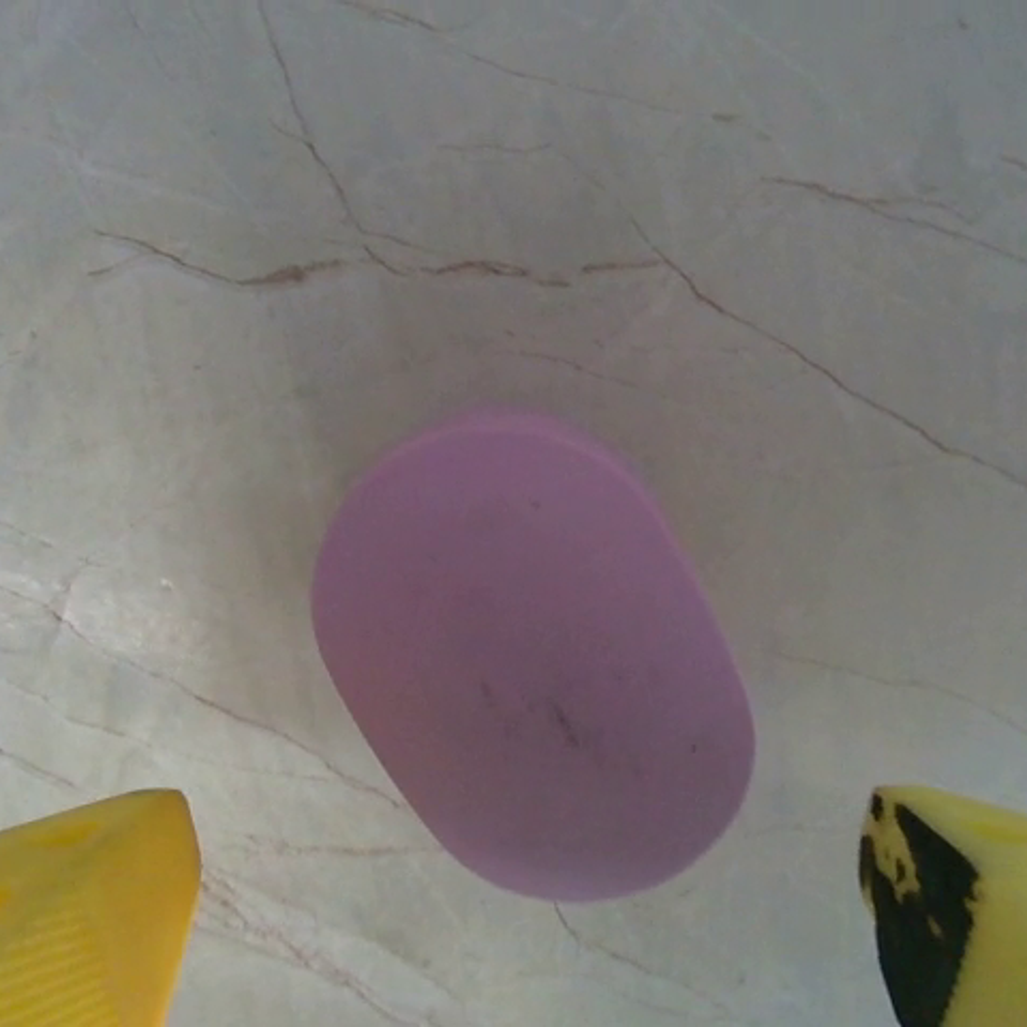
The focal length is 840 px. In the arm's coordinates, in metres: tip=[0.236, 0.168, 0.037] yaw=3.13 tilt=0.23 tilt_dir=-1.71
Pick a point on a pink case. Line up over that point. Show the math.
Pink case: pixel (531, 651)
Spot straight below the gripper: (526, 818)
Offset right in the picture ≈ 0.001 m
Offset up in the picture ≈ 0.020 m
Picture right, in the arm's axes = (cos(yaw), sin(yaw)) = (cos(3.13), sin(3.13)) = (-1.000, 0.012)
Picture up, in the arm's axes = (-sin(yaw), cos(yaw)) = (-0.012, -1.000)
Move = offset right × picture right + offset up × picture up = 0.001 × (-1.000, 0.012) + 0.020 × (-0.012, -1.000) = (-0.001, -0.020) m
Target = tip + move = (0.236, 0.168) + (-0.001, -0.020) = (0.235, 0.148) m
Distance to move = √((-0.001)² + (-0.020)²) = 0.02002 m
Lined up before moving (within 0.02 m)? 0.02002 ≥ 0.02, so no
